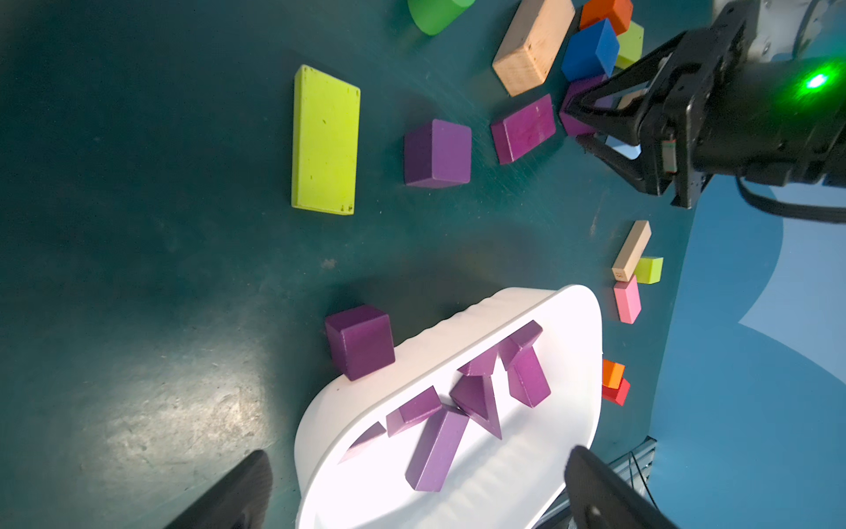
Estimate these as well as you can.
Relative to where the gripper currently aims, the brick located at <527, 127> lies 83 millimeters right and 87 millimeters up.
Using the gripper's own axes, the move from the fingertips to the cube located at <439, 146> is 12 millimeters right, 79 millimeters up and 117 millimeters forward.
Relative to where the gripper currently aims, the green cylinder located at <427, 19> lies 6 millimeters right and 139 millimeters up.
